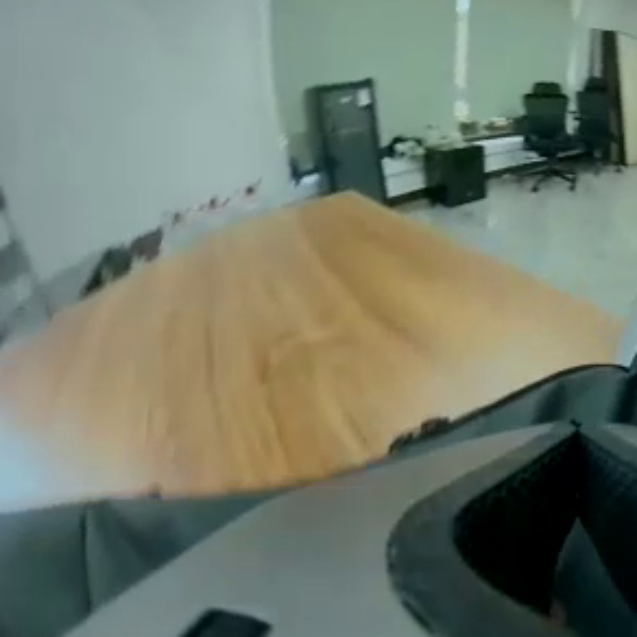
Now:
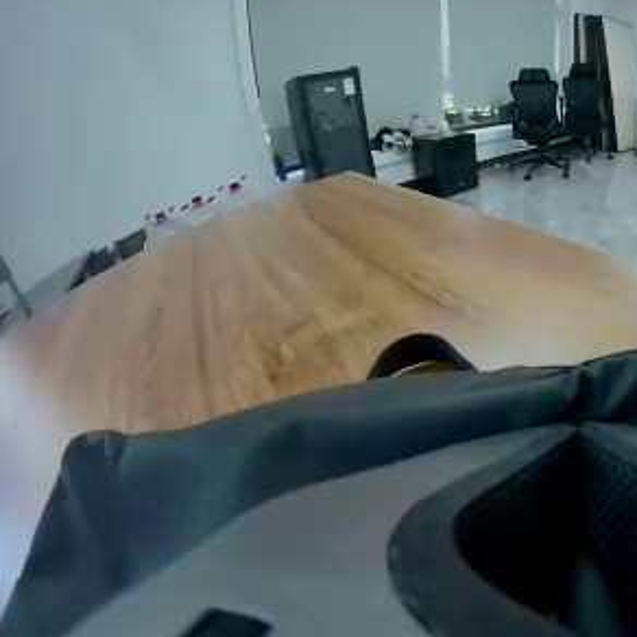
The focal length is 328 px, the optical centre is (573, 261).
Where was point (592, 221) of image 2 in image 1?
[594, 235]
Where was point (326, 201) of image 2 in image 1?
[323, 222]
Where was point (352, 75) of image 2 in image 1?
[367, 86]
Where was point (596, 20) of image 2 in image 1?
[611, 36]
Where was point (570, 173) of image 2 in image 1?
[577, 186]
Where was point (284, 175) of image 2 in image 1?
[298, 180]
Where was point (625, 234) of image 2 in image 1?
[625, 249]
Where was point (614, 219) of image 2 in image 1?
[616, 233]
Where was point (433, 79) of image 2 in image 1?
[448, 89]
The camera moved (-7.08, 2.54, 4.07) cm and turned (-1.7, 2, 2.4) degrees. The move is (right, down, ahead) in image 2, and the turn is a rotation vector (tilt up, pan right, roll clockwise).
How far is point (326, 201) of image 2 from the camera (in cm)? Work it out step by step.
Same point in image 1: (323, 222)
Lens distortion: too large to triangulate
Depth by eye ≈ 42.7 cm
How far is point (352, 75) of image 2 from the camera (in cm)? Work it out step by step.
Same point in image 1: (367, 86)
Lens distortion: too large to triangulate
Depth by eye ≈ 167.7 cm
